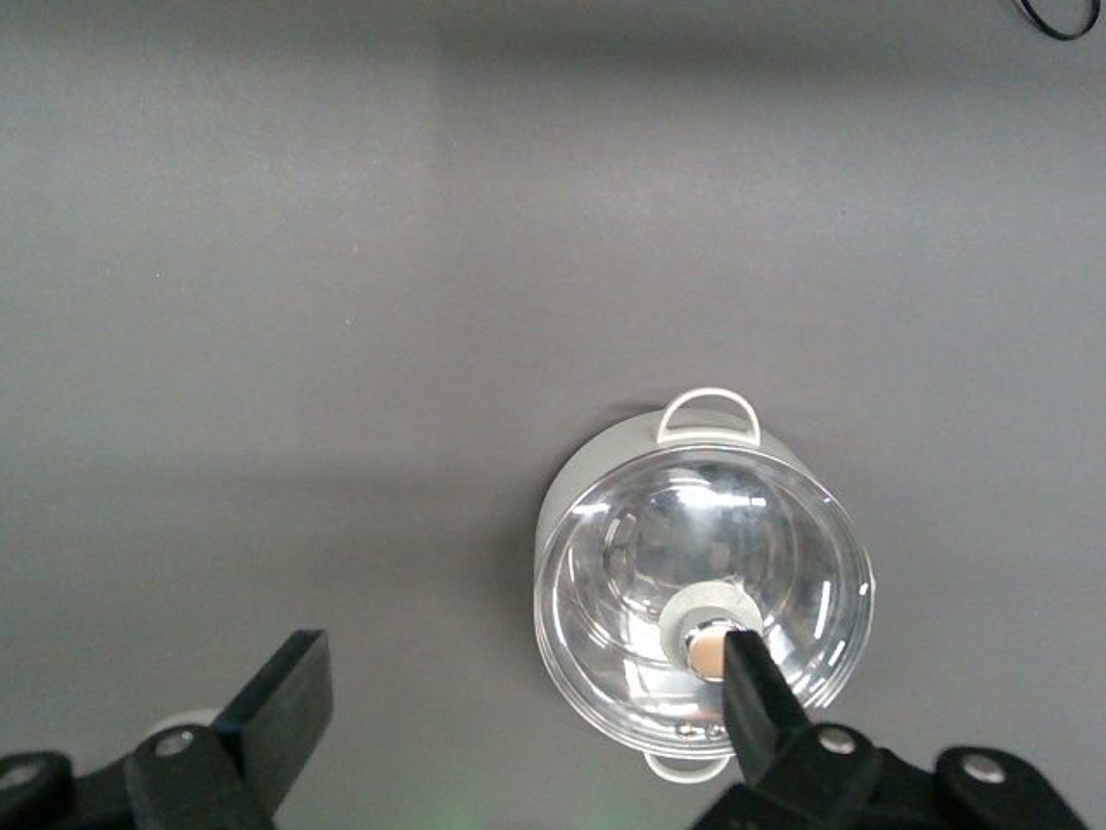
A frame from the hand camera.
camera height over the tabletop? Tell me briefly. It's 22.5 inches up.
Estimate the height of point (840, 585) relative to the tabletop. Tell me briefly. It's 4.1 inches up.
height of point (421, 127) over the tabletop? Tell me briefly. Its height is 0.0 inches.
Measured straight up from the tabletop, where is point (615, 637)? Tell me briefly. It's 2.4 inches up.
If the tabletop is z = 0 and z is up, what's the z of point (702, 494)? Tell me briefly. It's 1.5 inches up.
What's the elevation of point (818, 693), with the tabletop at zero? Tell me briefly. It's 5.2 inches up.
